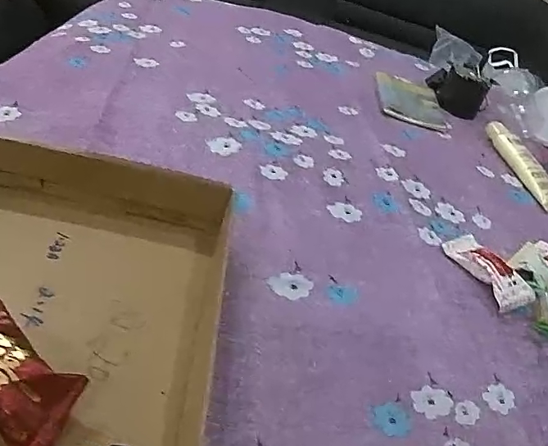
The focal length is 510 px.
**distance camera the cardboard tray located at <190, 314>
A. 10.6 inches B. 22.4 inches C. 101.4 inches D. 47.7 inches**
A. 10.6 inches

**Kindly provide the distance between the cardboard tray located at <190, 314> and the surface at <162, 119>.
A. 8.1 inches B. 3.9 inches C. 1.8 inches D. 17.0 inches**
A. 8.1 inches

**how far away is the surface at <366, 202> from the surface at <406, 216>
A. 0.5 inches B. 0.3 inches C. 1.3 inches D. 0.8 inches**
C. 1.3 inches

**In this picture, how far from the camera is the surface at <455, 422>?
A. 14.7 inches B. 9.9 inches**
B. 9.9 inches

